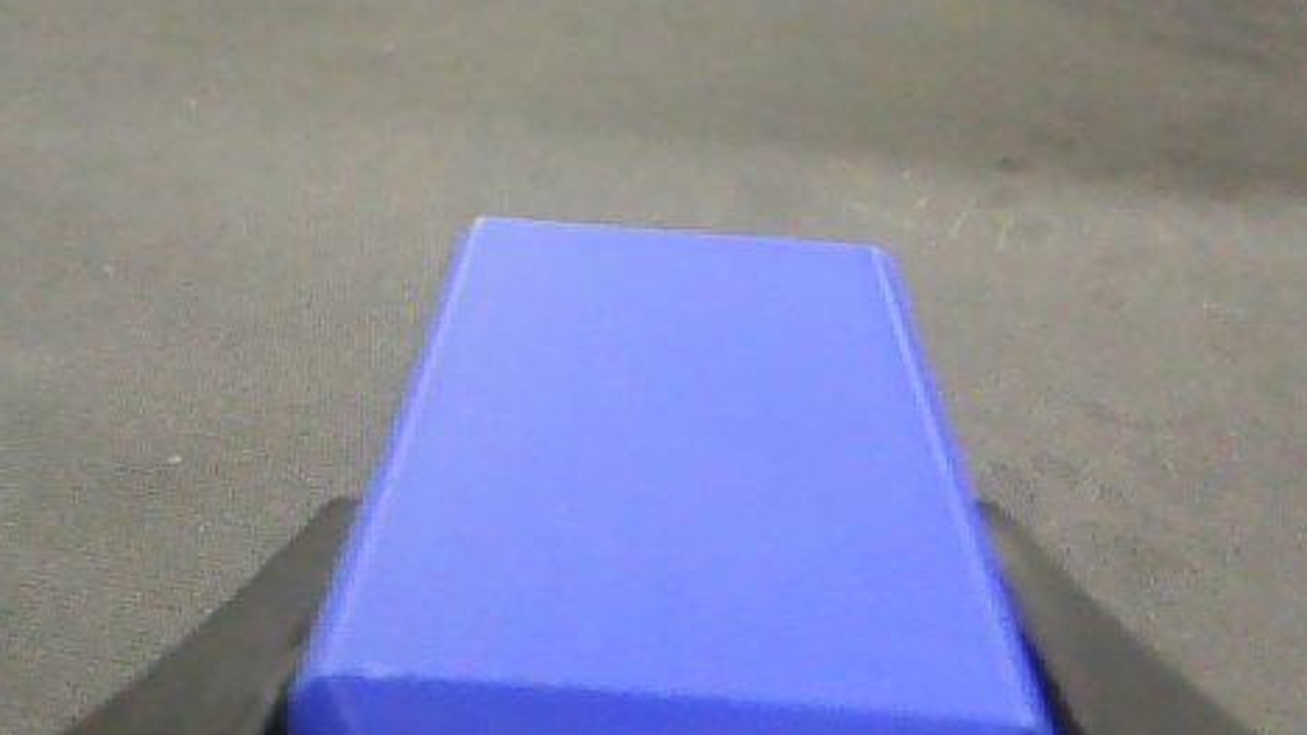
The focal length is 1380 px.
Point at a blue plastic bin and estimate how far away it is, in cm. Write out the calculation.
Location: (663, 691)
Edge pixels: (330, 596), (1003, 596)
Size in the image = 1003 − 330 = 673 px
Physical size ≈ 4.6 cm
Depth = focal length × physical size ÷ size in the image = 1380 × 4.6 ÷ 673 = 9.4 cm
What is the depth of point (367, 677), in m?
0.087
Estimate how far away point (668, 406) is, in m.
0.117
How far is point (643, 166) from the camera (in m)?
0.627
